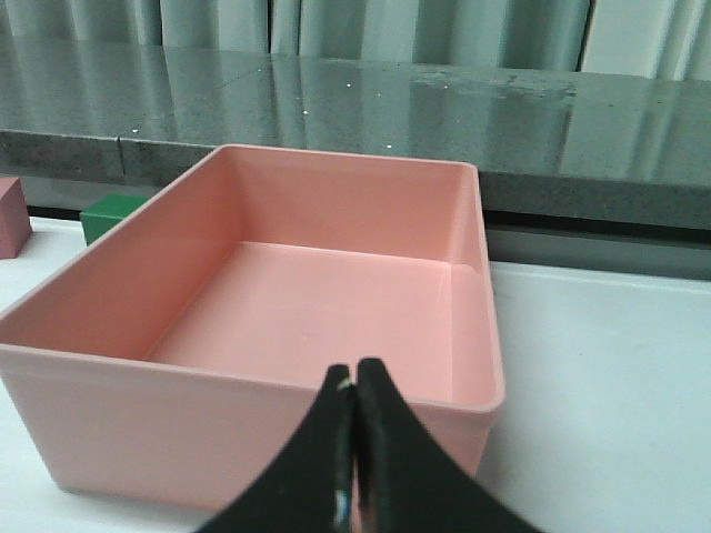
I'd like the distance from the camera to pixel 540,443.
Approximately 32.6 cm

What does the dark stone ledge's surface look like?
It is polished and reflective, with a fine speckled texture.

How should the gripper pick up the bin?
Pinch one of its thin side walls at the rim and lift slowly, keeping it level.

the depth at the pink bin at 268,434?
Approximately 23.9 cm

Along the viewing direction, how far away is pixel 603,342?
Approximately 42.0 cm

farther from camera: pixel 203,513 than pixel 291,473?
Yep

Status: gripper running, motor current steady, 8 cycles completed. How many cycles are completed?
8 cycles

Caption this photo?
A gripper reaches toward an empty pink bin on a white table.

